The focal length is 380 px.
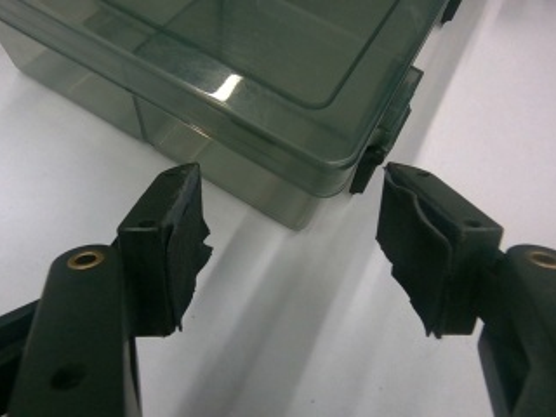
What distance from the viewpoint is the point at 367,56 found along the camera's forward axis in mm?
106

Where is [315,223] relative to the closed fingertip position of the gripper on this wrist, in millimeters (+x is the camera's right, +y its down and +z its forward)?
(6, -1, 18)

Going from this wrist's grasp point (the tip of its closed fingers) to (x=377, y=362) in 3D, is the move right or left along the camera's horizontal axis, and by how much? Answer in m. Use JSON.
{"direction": "right", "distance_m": 0.023}

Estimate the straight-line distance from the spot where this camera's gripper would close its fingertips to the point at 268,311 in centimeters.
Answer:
2.7

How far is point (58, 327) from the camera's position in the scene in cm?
5.0

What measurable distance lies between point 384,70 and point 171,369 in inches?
4.02

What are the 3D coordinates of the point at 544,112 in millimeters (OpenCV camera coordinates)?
(122, -44, 175)

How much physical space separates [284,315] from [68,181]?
84 mm

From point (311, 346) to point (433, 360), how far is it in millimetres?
38

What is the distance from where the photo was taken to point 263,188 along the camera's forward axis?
11.5 centimetres

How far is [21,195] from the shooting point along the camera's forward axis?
119mm

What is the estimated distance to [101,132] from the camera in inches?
5.29

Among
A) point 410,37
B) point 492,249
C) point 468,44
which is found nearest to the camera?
point 492,249

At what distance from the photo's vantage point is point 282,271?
0.397ft

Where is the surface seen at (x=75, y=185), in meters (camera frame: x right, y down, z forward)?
(-0.068, -0.008, 0.124)

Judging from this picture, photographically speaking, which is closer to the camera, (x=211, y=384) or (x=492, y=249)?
(x=492, y=249)

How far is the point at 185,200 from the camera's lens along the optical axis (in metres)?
0.078

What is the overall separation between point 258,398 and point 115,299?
0.213 ft

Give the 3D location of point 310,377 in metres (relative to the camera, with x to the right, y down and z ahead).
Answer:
(0.009, 0.048, 0.108)

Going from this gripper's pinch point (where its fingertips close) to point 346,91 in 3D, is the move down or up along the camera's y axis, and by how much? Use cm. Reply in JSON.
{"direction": "up", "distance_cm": 3.7}

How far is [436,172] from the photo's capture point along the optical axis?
14.9cm

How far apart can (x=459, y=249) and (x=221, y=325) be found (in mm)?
72

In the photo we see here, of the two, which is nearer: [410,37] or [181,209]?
[181,209]

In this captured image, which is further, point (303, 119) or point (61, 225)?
point (61, 225)

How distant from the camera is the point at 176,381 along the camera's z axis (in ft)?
0.335

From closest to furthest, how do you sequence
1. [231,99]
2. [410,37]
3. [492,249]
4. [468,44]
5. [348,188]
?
[492,249] < [231,99] < [410,37] < [348,188] < [468,44]

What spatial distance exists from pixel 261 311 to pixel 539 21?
221 mm
